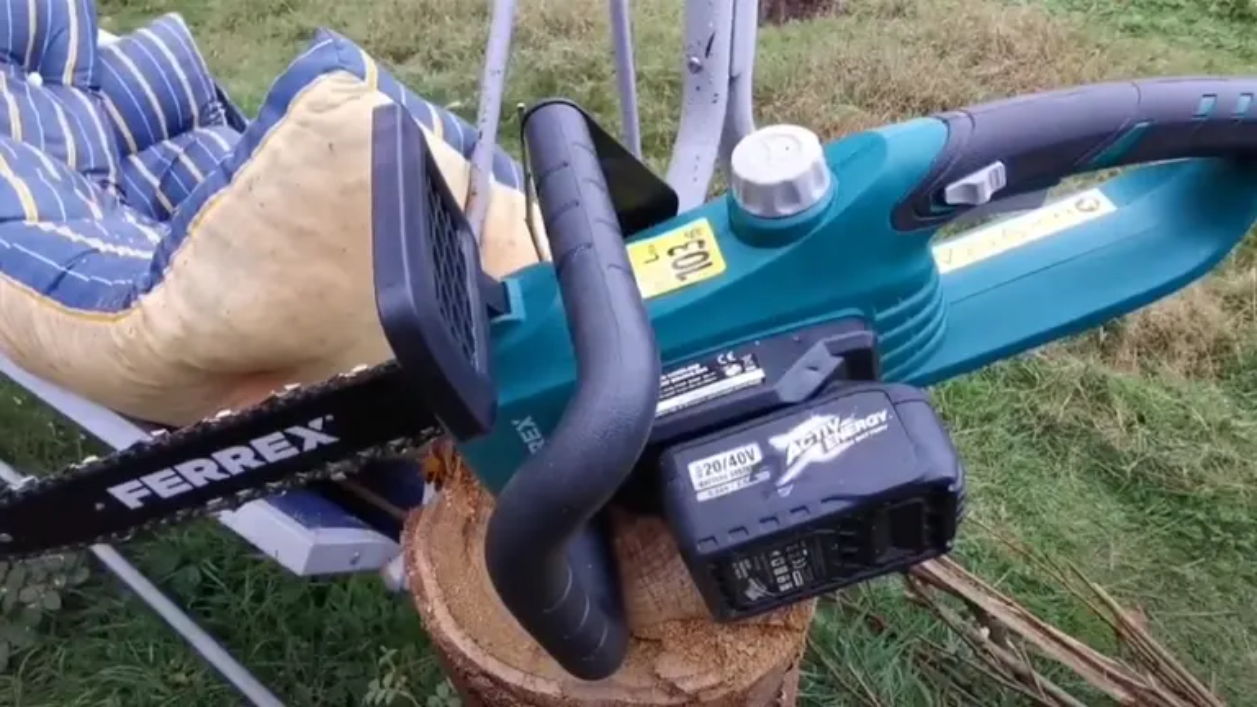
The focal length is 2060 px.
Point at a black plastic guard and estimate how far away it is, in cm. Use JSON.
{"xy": [428, 277], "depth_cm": 83.6}
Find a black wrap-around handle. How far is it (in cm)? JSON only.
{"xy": [593, 419], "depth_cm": 77.7}
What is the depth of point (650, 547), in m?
1.08
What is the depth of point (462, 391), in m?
0.85
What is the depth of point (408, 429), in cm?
106.5
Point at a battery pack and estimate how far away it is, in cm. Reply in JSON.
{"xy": [812, 498], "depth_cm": 91.4}
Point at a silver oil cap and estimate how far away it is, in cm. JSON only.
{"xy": [779, 171], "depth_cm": 96.0}
